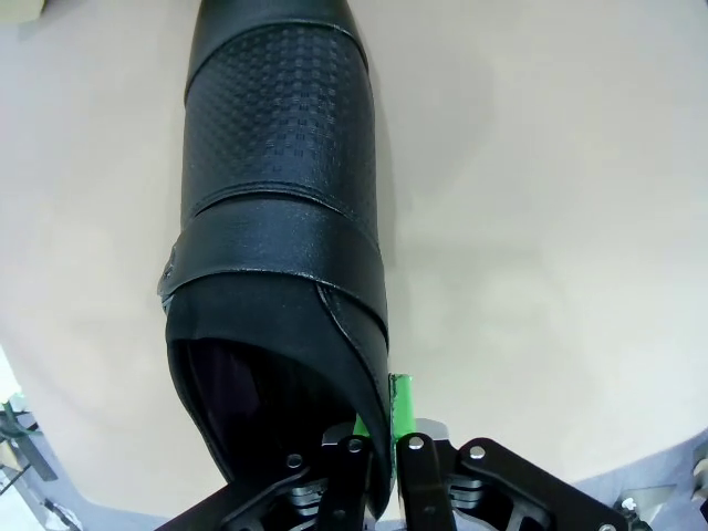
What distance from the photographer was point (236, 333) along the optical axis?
9.3cm

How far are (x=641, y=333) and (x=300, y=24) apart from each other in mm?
240

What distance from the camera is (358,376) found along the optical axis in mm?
101

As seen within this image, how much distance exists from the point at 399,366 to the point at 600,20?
0.731 feet

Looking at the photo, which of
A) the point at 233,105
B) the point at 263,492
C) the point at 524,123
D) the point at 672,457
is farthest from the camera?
the point at 672,457

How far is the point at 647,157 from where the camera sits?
169 millimetres

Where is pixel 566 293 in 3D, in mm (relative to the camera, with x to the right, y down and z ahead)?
(115, 10, 195)

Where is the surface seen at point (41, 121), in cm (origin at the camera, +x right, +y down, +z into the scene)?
(-21.5, -10.6, 20.0)

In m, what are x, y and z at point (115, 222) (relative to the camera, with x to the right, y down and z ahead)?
(-0.145, -0.032, 0.213)

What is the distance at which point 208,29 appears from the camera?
14.0 centimetres

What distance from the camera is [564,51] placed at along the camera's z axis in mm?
161

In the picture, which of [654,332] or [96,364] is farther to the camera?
[96,364]

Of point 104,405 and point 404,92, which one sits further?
point 104,405

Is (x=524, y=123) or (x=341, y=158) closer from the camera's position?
(x=341, y=158)

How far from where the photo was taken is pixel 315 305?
0.316 ft

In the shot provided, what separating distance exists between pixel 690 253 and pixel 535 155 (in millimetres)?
122

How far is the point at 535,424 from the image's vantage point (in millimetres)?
219

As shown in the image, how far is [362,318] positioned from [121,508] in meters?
0.366

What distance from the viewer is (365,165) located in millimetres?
124

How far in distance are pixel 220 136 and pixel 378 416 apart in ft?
0.307

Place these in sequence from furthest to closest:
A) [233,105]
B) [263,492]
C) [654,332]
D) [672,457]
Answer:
1. [672,457]
2. [654,332]
3. [233,105]
4. [263,492]

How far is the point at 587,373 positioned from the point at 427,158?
157 millimetres

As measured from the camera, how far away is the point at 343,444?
102mm
